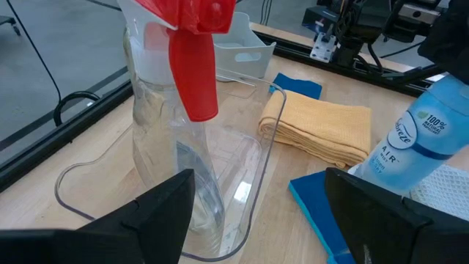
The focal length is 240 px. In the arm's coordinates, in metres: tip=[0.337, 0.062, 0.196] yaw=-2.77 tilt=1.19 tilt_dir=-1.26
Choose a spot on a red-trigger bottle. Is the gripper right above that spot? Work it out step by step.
Red-trigger bottle: pixel (172, 125)
Where the gripper would land: below the picture
Offset right in the picture ~ -0.047 m
Offset up in the picture ~ 0.037 m
Picture right, in the arm's axes = (cos(yaw), sin(yaw)) = (cos(-2.77), sin(-2.77)) = (-0.932, -0.363)
Picture up, in the arm's axes = (-sin(yaw), cos(yaw)) = (0.363, -0.932)
Move = offset right * picture right + offset up * picture up = -0.047 * (-0.932, -0.363) + 0.037 * (0.363, -0.932) = (0.057, -0.017) m
Target = tip + move = (0.337, 0.062) + (0.057, -0.017) = (0.394, 0.045) m
Length of the move = sqrt(0.057**2 + (-0.017)**2) = 0.059 m
Lined up (within 0.02 m)? 0.059 >= 0.02, so no
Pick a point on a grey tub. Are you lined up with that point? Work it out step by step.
Grey tub: pixel (245, 51)
Where the gripper would land: below the picture
Offset right in the picture ~ 0.024 m
Offset up in the picture ~ 0.401 m
Picture right, in the arm's axes = (cos(yaw), sin(yaw)) = (cos(-2.77), sin(-2.77)) = (-0.932, -0.363)
Picture up, in the arm's axes = (-sin(yaw), cos(yaw)) = (0.363, -0.932)
Move = offset right * picture right + offset up * picture up = 0.024 * (-0.932, -0.363) + 0.401 * (0.363, -0.932) = (0.123, -0.382) m
Target = tip + move = (0.337, 0.062) + (0.123, -0.382) = (0.460, -0.320) m
Length of the move = sqrt(0.123**2 + (-0.382)**2) = 0.401 m
Lined up (within 0.02 m)? 0.401 >= 0.02, so no
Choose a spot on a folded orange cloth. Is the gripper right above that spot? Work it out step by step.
Folded orange cloth: pixel (319, 127)
Where the gripper would land: below the picture
Offset right in the picture ~ 0.151 m
Offset up in the picture ~ 0.235 m
Picture right, in the arm's axes = (cos(yaw), sin(yaw)) = (cos(-2.77), sin(-2.77)) = (-0.932, -0.363)
Picture up, in the arm's axes = (-sin(yaw), cos(yaw)) = (0.363, -0.932)
Move = offset right * picture right + offset up * picture up = 0.151 * (-0.932, -0.363) + 0.235 * (0.363, -0.932) = (-0.055, -0.274) m
Target = tip + move = (0.337, 0.062) + (-0.055, -0.274) = (0.282, -0.212) m
Length of the move = sqrt((-0.055)**2 + (-0.274)**2) = 0.279 m
Lined up (within 0.02 m)? 0.279 >= 0.02, so no
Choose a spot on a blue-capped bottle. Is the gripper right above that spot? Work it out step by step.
Blue-capped bottle: pixel (414, 149)
Where the gripper would land: below the picture
Offset right in the picture ~ 0.181 m
Offset up in the picture ~ 0.098 m
Picture right, in the arm's axes = (cos(yaw), sin(yaw)) = (cos(-2.77), sin(-2.77)) = (-0.932, -0.363)
Picture up, in the arm's axes = (-sin(yaw), cos(yaw)) = (0.363, -0.932)
Move = offset right * picture right + offset up * picture up = 0.181 * (-0.932, -0.363) + 0.098 * (0.363, -0.932) = (-0.133, -0.157) m
Target = tip + move = (0.337, 0.062) + (-0.133, -0.157) = (0.204, -0.095) m
Length of the move = sqrt((-0.133)**2 + (-0.157)**2) = 0.206 m
Lined up (within 0.02 m)? 0.206 >= 0.02, so no
